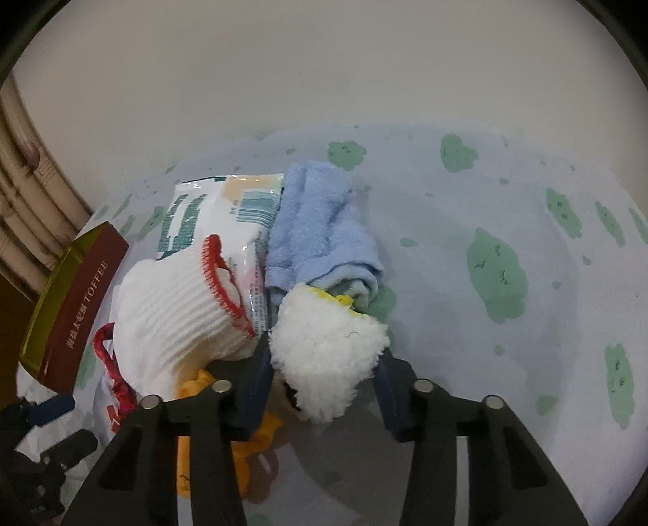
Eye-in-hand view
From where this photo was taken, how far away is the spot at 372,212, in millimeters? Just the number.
172
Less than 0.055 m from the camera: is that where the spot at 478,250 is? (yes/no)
no
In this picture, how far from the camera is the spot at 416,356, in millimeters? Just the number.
110
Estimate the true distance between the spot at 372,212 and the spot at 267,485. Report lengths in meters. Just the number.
0.182
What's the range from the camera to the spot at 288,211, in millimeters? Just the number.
157
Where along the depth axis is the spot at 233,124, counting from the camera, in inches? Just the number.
11.7
